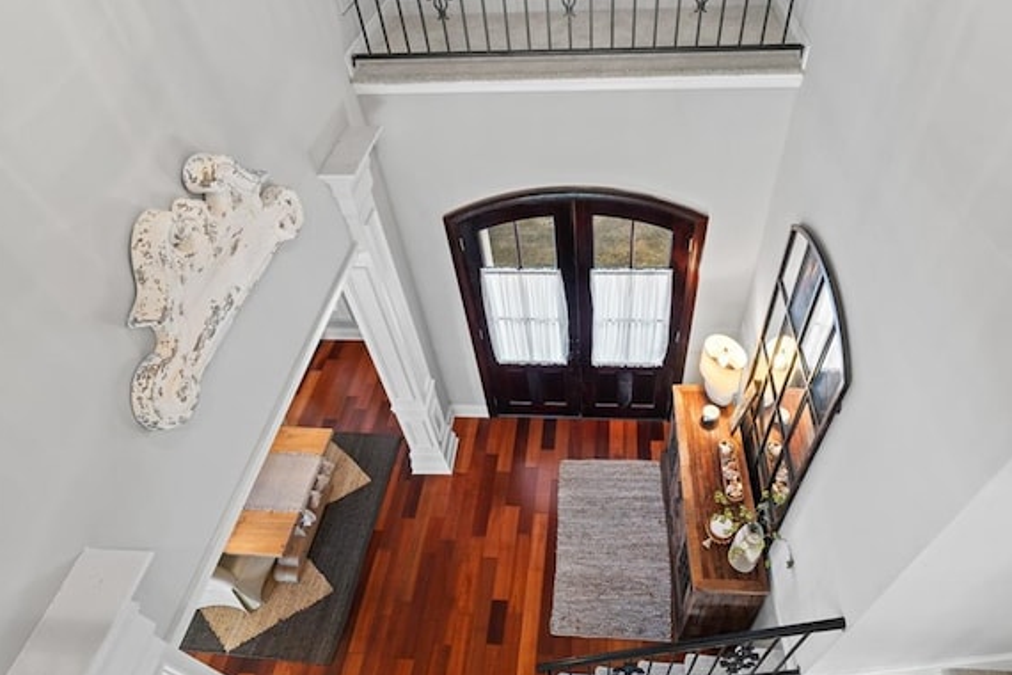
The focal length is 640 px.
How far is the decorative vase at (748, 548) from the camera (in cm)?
368.6
